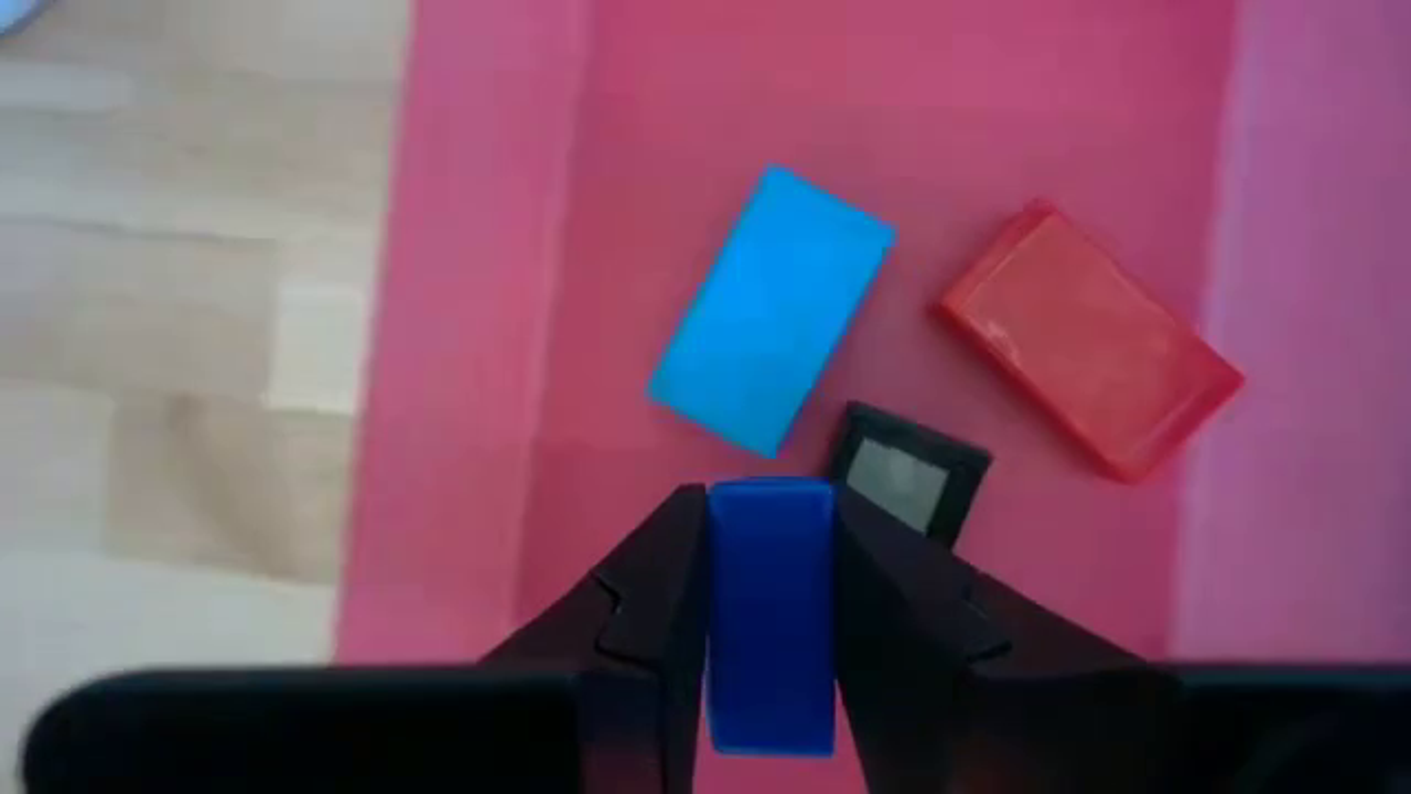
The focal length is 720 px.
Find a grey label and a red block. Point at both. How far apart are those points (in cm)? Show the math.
Grey label: pixel (905, 468), depth ~ 16.7 cm
Red block: pixel (1085, 338), depth ~ 16.2 cm
Difference across the image ~ 5.0 cm
Depth difference = 16.7 - 16.2 = 0.5 cm
Distance = sqrt(difference across the image**2 + depth difference**2) = sqrt(5.0**2 + 0.5**2) = 5.0 cm
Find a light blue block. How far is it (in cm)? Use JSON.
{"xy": [770, 309], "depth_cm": 16.9}
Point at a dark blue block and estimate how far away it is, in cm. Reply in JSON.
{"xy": [768, 629], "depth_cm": 9.1}
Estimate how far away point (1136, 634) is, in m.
0.176
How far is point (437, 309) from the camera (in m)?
0.198
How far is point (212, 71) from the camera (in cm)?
20.6
